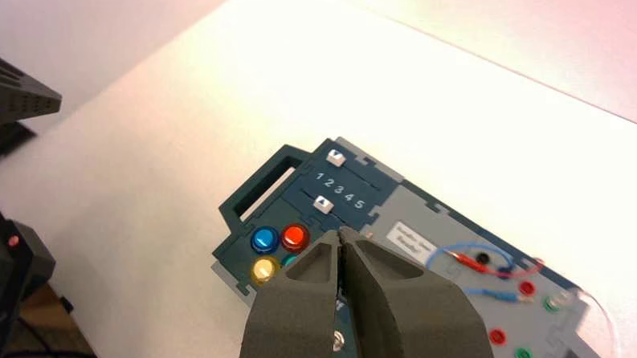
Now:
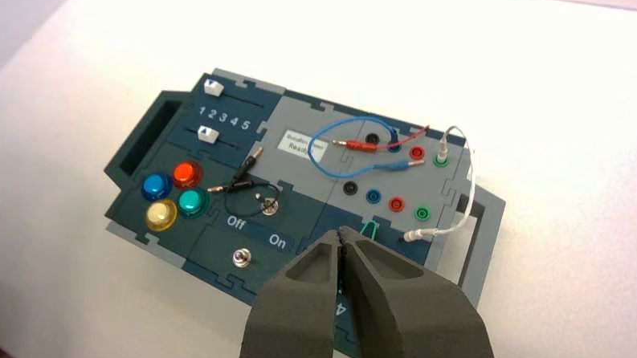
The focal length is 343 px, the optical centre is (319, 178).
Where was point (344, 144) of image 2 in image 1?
[454, 256]
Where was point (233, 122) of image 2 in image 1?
[347, 197]
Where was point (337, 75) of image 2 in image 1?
[444, 162]
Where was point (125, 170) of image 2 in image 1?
[237, 213]
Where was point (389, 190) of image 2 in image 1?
[492, 319]
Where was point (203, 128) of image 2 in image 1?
[321, 199]
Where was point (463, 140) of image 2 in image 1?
[576, 288]
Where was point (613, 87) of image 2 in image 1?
out of view
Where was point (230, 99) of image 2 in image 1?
[348, 172]
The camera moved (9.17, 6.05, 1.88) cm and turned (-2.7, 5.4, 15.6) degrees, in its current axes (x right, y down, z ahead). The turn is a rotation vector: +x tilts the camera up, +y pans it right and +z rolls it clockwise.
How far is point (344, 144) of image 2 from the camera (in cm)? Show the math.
Match in image 1: (454, 256)
Lens distortion: small
Without the rotation = (454, 256) rotated by (2.7, -5.4, -15.6) degrees = (430, 204)
Shift in x = 430 - 344 = 86 px
Pixels from centre = 430 - 319 = 111 px
Depth = (focal length × move right - pixels from centre × move ahead) / shift = (343 × 9.17 - 111 × 1.88) / 86 = (3145.31 - 208.68) / 86 = 2936.63 / 86 = 34.1 cm
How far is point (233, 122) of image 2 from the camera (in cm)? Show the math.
Match in image 1: (347, 197)
Lens distortion: small
Without the rotation = (347, 197) rotated by (2.7, -5.4, -15.6) degrees = (317, 177)
Shift in x = 317 - 233 = 84 px
Pixels from centre = 317 - 319 = -2 px
Depth = (focal length × move right - pixels from centre × move ahead) / shift = (343 × 9.17 - (-2) × 1.88) / 84 = (3145.31 - (-3.76)) / 84 = 3149.07 / 84 = 37.5 cm
